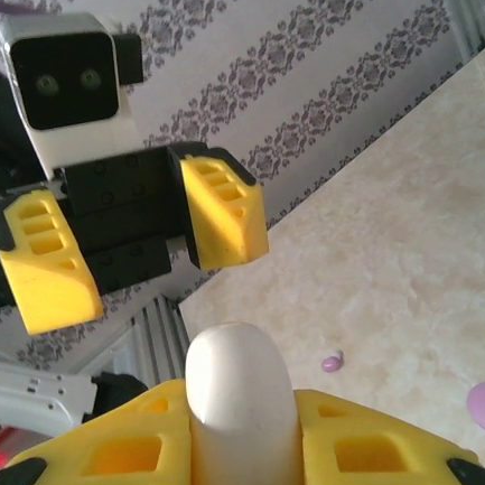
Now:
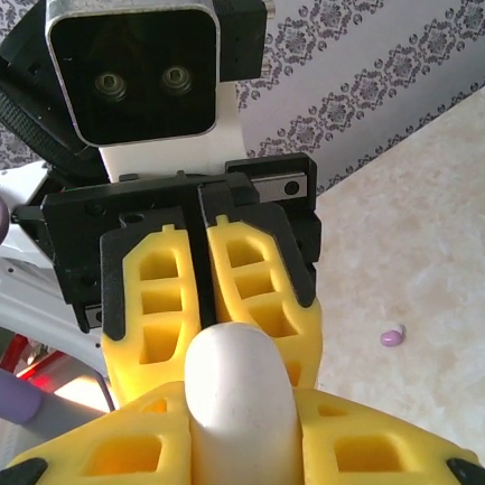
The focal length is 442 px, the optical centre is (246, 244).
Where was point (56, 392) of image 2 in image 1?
hidden
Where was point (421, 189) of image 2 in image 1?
[345, 225]
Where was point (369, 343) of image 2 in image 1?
[312, 371]
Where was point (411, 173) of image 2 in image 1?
[335, 211]
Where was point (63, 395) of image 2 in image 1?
hidden
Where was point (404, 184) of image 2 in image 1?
[330, 221]
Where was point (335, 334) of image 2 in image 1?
hidden
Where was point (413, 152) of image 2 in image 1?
[336, 192]
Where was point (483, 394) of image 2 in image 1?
[413, 403]
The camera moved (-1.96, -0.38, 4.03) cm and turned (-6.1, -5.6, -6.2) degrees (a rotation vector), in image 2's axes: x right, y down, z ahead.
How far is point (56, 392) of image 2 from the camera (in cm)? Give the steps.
Same point in image 1: hidden, so can't triangulate
Estimated depth ≈ 79.1 cm
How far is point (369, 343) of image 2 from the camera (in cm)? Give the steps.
Same point in image 1: (312, 371)
Lens distortion: small
With the camera's turn undone = (312, 371) rotated by (6.1, 5.6, 6.2) degrees = (343, 332)
Disparity in x = 343 - 369 = -26 px
Pixels from centre = 343 - 246 = 97 px
Depth = (focal length · move right - pixels from centre · move ahead) / disparity = (442 · (-1.96) - 97 · 4.03) / (-26) = (-866.32 - 390.91) / (-26) = -1257.23 / (-26) = 48.4 cm
